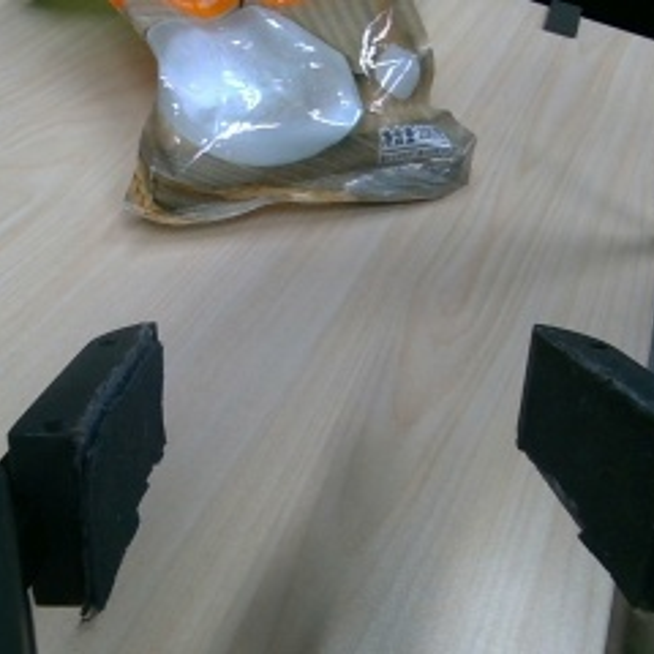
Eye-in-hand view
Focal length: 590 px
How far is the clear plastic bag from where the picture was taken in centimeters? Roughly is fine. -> Roughly 22 centimeters
